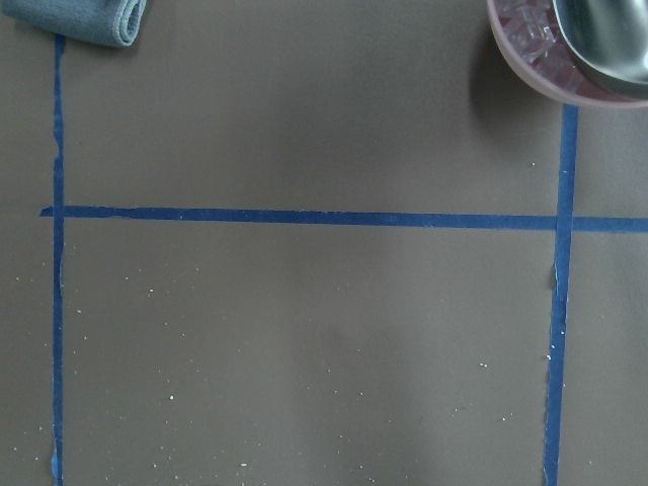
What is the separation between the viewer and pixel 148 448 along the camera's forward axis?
39.2 cm

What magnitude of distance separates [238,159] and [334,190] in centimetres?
8.0

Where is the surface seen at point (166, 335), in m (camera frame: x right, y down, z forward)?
(-0.130, 0.077, 0.384)

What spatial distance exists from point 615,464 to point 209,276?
32.6 cm

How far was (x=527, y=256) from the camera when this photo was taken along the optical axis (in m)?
0.331

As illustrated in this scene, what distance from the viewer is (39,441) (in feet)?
1.349

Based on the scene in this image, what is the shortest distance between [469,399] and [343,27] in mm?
289

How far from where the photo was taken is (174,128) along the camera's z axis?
0.375m

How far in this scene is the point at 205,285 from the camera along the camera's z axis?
0.376m

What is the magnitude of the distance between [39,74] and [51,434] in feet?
1.022

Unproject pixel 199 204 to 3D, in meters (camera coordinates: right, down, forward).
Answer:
(-0.100, -0.030, 0.374)

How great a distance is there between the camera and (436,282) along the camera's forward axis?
0.343 metres

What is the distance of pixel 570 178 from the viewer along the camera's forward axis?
12.73 inches

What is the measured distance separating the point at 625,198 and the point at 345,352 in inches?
8.81

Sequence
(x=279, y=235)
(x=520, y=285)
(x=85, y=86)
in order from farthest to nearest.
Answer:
1. (x=85, y=86)
2. (x=279, y=235)
3. (x=520, y=285)

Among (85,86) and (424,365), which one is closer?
(424,365)

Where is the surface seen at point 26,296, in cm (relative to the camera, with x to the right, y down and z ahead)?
(-26.0, 4.8, 40.7)

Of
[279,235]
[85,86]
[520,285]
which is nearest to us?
[520,285]

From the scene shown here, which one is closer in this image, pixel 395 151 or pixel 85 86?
pixel 395 151

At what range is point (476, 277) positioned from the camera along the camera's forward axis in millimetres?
338

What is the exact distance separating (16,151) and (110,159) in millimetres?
91

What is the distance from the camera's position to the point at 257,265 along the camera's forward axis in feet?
1.206

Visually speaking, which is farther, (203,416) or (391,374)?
(203,416)
